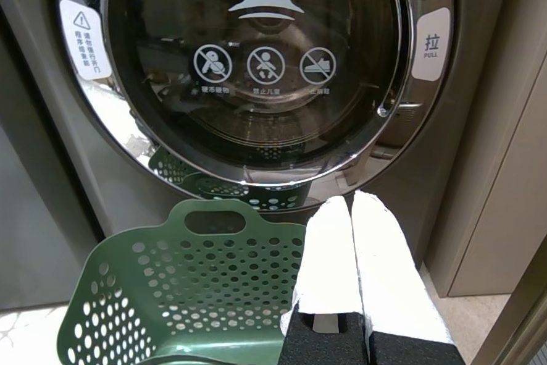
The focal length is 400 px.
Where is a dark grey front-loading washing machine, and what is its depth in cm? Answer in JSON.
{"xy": [278, 104], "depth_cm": 60.8}
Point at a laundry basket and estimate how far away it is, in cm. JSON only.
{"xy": [171, 337], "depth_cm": 82.9}
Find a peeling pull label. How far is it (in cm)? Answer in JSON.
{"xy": [81, 20], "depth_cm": 50.4}
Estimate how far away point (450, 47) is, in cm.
57.4
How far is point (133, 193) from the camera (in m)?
0.70
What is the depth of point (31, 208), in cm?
71.7
